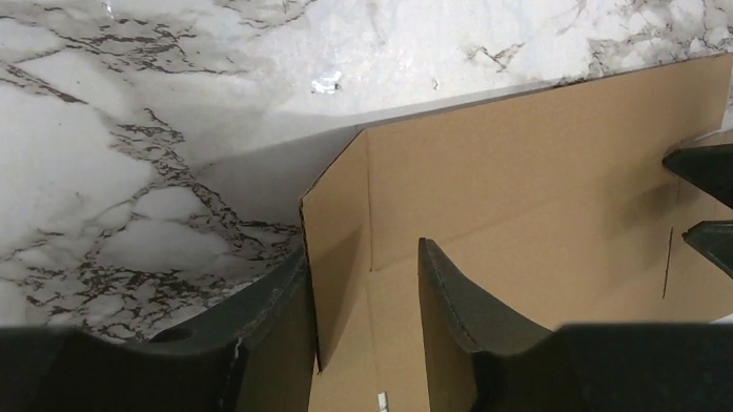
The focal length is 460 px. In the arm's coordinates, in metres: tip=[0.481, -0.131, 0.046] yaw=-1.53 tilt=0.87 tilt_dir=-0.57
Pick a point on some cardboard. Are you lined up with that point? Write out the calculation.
Cardboard: at (526, 179)
Spot straight below the gripper: (340, 233)
Offset right in the picture ~ 0.107 m
Offset up in the picture ~ 0.009 m
Picture right, in the arm's axes = (cos(yaw), sin(yaw)) = (cos(-1.53), sin(-1.53)) = (0.041, -0.999)
Picture up, in the arm's axes = (-sin(yaw), cos(yaw)) = (0.999, 0.041)
Move = offset right * picture right + offset up * picture up = 0.107 * (0.041, -0.999) + 0.009 * (0.999, 0.041) = (0.013, -0.107) m
New position = tip + move = (0.481, -0.131) + (0.013, -0.107) = (0.494, -0.238) m
Length of the move = sqrt(0.013**2 + (-0.107)**2) = 0.108 m
Lined up (within 0.02 m)? 0.108 >= 0.02, so no
